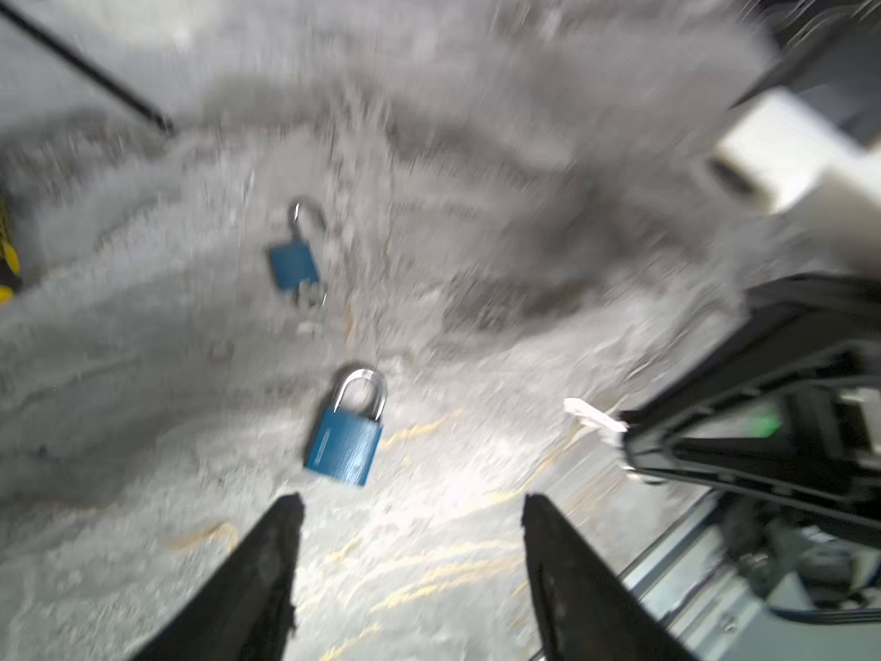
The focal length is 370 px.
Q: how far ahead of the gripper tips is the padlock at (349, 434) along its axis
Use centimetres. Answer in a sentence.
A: Along the tool axis, the padlock at (349, 434) sits beyond the tool tip by 10.0cm.
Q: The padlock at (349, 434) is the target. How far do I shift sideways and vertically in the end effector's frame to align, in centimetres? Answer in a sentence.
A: In the tool frame, pointing the fingers straight at the padlock at (349, 434) calls for a shift of 3.6cm left and 6.9cm down.
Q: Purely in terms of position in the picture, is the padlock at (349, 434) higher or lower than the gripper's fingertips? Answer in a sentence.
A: In the picture, the padlock at (349, 434) appears higher than the gripper's fingertips.
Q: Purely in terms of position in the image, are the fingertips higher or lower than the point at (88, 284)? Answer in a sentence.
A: In the image, the fingertips appear lower than the point at (88, 284).
